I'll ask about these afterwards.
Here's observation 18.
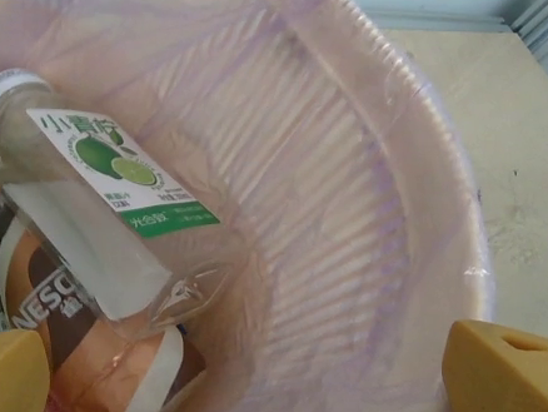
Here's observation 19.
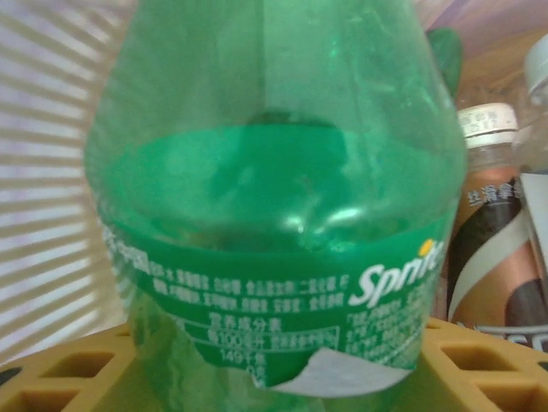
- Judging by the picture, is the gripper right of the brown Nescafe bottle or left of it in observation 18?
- Right.
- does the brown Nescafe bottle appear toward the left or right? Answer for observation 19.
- Right.
